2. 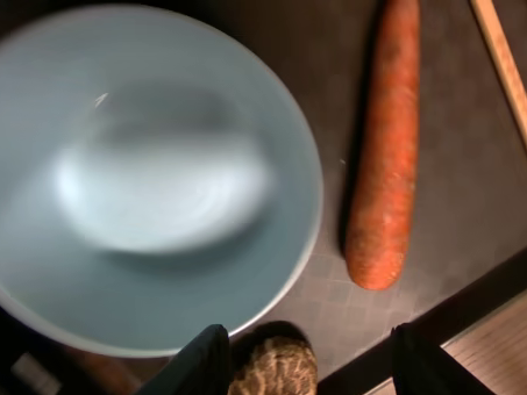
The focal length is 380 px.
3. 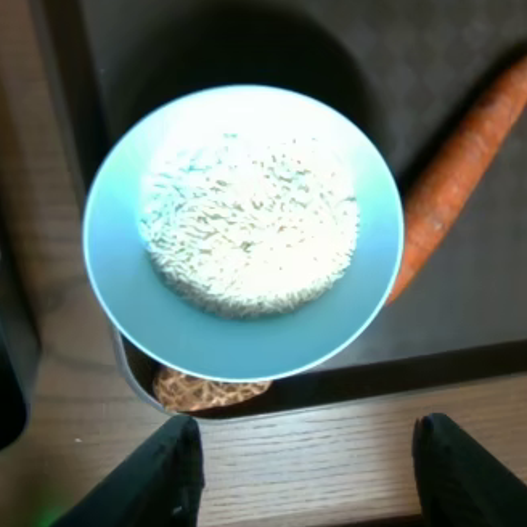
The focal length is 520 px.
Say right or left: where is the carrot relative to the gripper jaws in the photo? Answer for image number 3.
right
